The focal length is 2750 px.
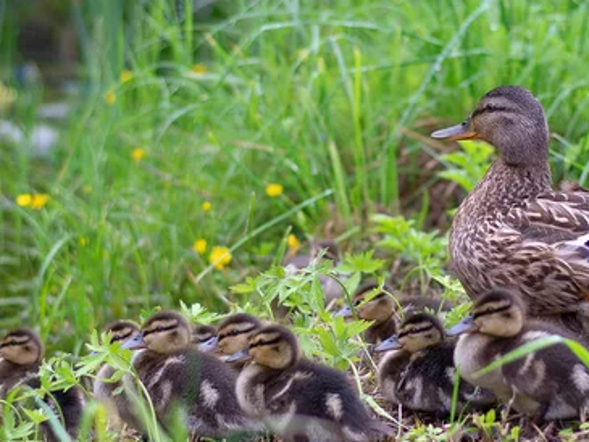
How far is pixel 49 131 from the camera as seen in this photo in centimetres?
1670

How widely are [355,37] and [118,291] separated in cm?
224

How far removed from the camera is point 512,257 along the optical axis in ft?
26.2

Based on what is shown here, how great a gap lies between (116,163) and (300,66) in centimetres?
94

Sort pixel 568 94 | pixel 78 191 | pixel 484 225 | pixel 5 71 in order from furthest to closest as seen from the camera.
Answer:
pixel 5 71, pixel 78 191, pixel 568 94, pixel 484 225

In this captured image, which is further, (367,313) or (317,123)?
(317,123)

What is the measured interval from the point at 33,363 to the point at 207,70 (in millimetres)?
5843

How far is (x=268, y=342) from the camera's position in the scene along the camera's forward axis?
7.37 metres

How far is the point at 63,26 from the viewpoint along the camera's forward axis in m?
21.2

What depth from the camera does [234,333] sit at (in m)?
7.93

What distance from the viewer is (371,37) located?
508 inches

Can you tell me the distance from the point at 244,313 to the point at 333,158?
125 inches

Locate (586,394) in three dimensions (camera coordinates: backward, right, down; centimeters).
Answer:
(-683, 73, 43)

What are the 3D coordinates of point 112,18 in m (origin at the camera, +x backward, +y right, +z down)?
(-13.87, -0.92, -1.02)

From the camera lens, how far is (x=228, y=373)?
308 inches

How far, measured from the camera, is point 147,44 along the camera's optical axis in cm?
1290

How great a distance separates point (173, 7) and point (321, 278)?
4196 millimetres

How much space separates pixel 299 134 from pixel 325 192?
29.8 inches

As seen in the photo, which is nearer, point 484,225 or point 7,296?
point 484,225

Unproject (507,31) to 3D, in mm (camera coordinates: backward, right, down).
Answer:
(-11199, 868, -773)

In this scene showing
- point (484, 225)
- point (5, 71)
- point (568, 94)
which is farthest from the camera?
point (5, 71)

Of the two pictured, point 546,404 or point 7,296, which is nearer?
point 546,404

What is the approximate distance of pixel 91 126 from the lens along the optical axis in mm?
12978
